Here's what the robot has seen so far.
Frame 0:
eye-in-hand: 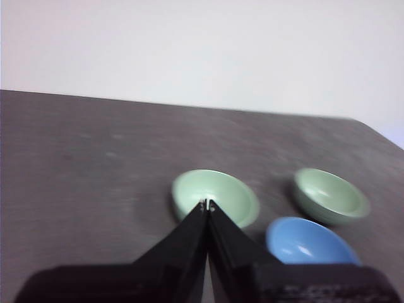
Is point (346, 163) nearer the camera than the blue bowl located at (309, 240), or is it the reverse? The blue bowl located at (309, 240).
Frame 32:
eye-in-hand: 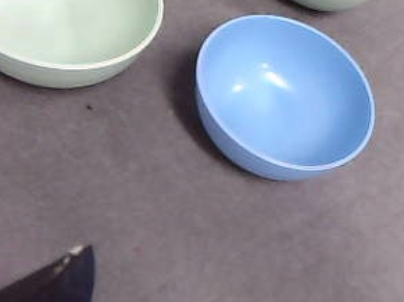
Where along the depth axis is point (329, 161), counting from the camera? 17.8 inches.
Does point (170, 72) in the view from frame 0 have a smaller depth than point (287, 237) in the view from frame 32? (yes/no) No.
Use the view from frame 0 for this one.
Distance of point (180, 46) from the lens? 30.5 inches.
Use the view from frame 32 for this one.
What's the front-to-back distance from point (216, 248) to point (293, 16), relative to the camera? 5.7 inches.
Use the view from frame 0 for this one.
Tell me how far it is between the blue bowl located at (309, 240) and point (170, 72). 22.3 inches.
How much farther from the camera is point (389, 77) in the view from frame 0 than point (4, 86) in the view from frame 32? 24.8 inches.
